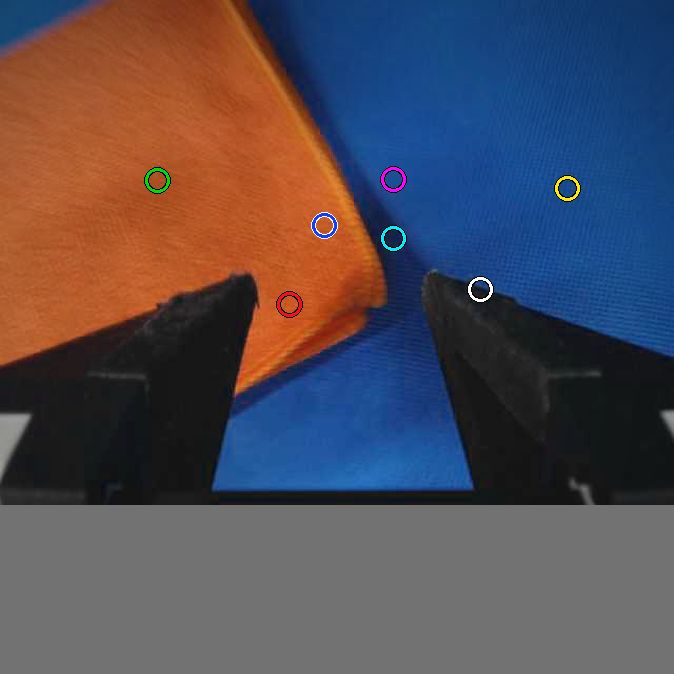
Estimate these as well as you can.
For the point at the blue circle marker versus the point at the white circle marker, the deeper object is the point at the blue circle marker.
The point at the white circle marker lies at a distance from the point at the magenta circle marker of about 9.0 centimetres.
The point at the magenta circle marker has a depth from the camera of 22.1 centimetres.
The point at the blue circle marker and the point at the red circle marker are 2.8 centimetres apart.
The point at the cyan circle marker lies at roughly 21.6 centimetres from the camera.
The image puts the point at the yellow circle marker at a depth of 21.6 centimetres.
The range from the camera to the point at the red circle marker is 21.3 centimetres.
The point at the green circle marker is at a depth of 22.7 centimetres.
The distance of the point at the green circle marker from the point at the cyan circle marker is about 8.0 centimetres.
